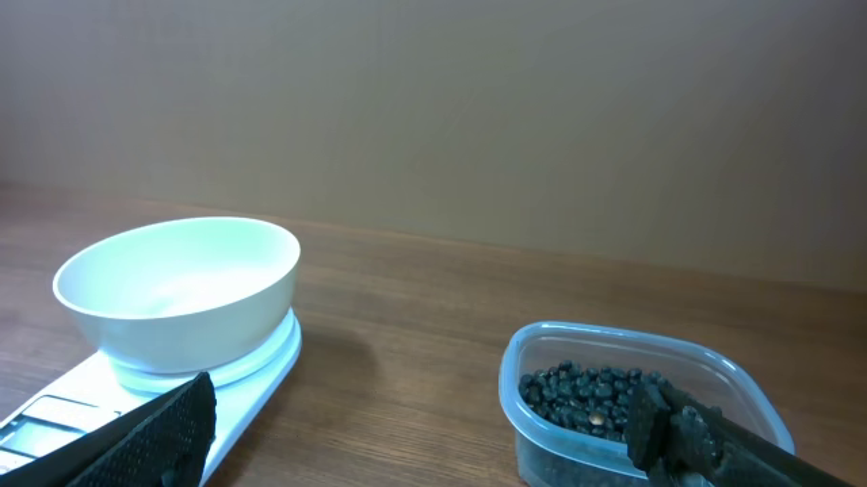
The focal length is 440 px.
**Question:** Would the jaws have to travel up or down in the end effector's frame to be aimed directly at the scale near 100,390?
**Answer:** down

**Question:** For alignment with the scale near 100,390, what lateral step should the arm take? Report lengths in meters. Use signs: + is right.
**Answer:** -0.238

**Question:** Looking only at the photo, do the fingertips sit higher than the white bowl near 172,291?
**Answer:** no

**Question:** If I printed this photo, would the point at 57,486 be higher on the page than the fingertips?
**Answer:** no

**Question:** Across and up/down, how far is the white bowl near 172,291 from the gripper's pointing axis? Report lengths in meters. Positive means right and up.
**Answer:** -0.231, -0.131

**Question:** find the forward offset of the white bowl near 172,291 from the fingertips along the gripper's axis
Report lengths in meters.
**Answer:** 0.264

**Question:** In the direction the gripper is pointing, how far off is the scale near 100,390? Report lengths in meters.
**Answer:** 0.168

